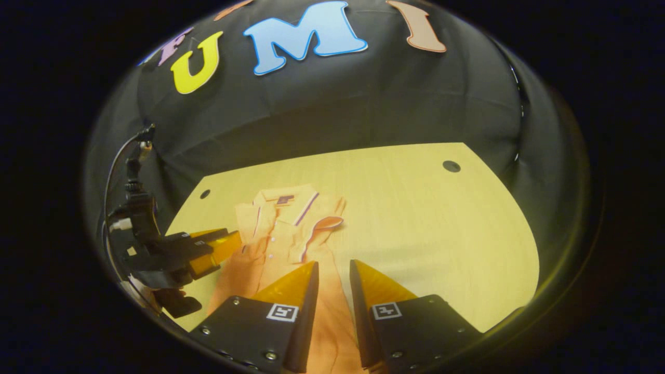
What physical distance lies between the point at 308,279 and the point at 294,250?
0.156m

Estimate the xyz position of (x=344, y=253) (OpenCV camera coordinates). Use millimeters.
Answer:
(20, 120, 264)

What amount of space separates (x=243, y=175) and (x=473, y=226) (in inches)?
27.20

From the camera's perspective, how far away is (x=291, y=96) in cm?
40.5

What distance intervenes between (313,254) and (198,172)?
74.3 centimetres

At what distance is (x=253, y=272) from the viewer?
0.249 metres

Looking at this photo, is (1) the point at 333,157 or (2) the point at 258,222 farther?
(1) the point at 333,157

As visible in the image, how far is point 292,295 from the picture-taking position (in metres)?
0.085

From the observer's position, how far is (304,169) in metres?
0.495

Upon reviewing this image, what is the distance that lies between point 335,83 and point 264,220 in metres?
0.442

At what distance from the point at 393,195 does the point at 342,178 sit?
0.465ft

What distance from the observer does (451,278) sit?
17.8cm

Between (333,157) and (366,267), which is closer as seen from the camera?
(366,267)

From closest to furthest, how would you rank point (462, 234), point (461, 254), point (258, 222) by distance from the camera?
1. point (461, 254)
2. point (462, 234)
3. point (258, 222)

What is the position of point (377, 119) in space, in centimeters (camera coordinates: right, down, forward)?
(13.5, -24.4, 44.7)

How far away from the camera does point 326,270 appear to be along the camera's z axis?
0.784 ft

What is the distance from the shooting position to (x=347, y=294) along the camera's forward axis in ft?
0.675

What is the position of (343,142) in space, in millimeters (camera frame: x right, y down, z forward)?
(32, -178, 510)

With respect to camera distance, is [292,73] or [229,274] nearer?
[229,274]

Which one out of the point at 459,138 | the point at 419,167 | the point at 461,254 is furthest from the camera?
the point at 459,138

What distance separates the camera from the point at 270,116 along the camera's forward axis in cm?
44.7

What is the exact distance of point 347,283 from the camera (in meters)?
0.221

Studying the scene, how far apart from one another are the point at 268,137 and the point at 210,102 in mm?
296
